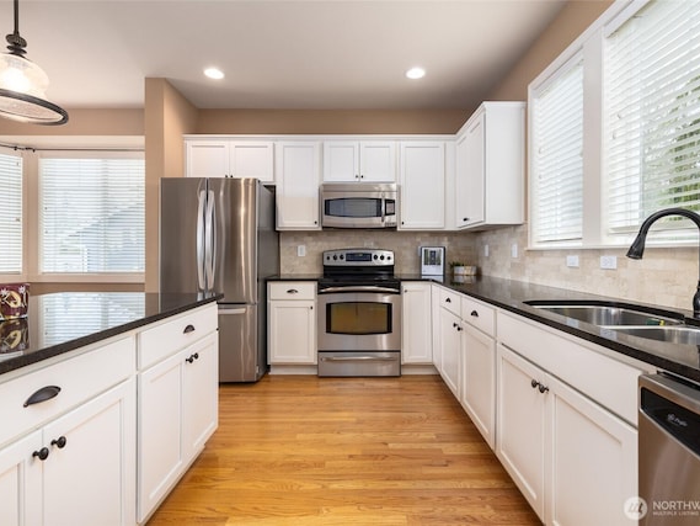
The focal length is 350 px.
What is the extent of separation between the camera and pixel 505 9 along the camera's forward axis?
2.29m

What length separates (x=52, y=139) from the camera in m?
3.85

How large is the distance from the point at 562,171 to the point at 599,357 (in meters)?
1.69

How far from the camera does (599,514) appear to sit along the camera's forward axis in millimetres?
1020

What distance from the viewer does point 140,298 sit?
66.9 inches

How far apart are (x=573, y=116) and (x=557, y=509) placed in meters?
2.12

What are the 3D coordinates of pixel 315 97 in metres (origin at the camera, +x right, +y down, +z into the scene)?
(-0.36, -1.73, 3.63)

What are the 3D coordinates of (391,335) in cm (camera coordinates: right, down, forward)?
(39, 68, 329)

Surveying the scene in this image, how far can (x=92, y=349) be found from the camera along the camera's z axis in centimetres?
104

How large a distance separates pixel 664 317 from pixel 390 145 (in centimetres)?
281

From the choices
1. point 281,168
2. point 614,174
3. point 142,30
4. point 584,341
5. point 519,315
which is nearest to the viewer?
point 584,341

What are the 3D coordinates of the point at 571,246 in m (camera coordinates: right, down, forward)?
(1.33, -0.10, 2.12)

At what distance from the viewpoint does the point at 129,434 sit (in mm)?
1223

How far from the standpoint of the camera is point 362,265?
3781mm

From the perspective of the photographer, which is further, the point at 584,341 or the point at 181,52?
the point at 181,52

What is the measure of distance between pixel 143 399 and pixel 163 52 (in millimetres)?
2768

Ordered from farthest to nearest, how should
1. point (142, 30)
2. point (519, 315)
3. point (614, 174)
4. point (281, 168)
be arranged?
1. point (281, 168)
2. point (142, 30)
3. point (614, 174)
4. point (519, 315)

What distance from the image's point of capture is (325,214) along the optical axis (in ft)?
11.7

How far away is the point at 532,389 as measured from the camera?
143 centimetres

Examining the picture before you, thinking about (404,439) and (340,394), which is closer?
(404,439)

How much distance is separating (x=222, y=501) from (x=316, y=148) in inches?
121

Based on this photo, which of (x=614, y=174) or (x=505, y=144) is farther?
(x=505, y=144)

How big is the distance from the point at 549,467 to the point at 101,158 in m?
5.17
